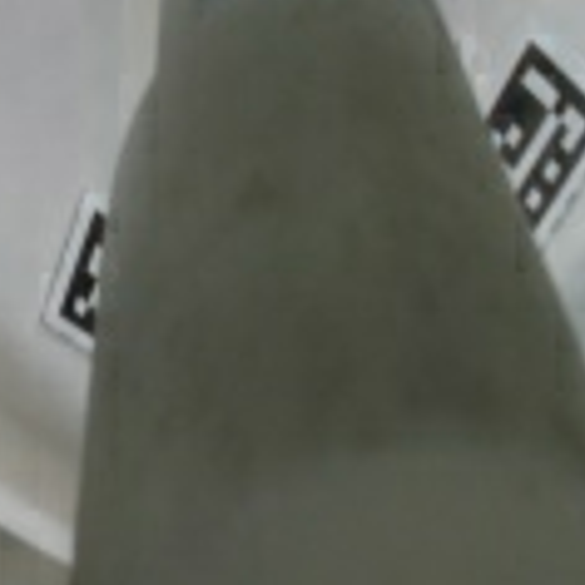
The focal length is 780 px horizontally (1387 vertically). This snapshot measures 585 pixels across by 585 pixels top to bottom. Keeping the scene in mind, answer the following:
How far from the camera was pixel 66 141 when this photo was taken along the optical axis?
0.151 meters

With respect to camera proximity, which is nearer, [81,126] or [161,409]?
[161,409]

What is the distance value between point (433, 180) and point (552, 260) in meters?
0.121

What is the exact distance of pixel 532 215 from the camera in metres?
0.165

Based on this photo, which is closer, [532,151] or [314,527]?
[314,527]

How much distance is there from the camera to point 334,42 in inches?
2.59

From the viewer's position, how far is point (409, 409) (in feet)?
0.149

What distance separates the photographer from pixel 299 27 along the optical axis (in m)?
0.067

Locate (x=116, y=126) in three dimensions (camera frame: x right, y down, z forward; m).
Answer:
(-0.034, -0.018, 0.150)

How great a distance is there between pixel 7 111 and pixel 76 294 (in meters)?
0.029

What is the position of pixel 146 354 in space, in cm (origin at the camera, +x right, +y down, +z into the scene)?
(-1.0, 0.3, 5.6)

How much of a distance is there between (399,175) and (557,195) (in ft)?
0.380

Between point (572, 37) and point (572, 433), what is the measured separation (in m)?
0.110

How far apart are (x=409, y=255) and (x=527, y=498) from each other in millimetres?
12

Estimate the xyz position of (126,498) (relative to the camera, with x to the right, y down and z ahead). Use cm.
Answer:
(-1.1, 0.8, 5.2)

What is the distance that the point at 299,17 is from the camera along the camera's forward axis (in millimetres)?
68

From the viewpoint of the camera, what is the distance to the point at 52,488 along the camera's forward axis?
0.179m

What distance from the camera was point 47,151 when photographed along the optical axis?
151 mm

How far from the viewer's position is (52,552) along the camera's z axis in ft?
0.591

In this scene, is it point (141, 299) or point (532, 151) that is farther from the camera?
point (532, 151)

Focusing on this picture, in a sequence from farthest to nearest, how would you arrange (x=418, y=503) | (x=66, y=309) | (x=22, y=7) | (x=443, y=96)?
(x=66, y=309)
(x=22, y=7)
(x=443, y=96)
(x=418, y=503)

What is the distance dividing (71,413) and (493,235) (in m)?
0.140

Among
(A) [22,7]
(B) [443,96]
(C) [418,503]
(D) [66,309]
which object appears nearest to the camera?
(C) [418,503]
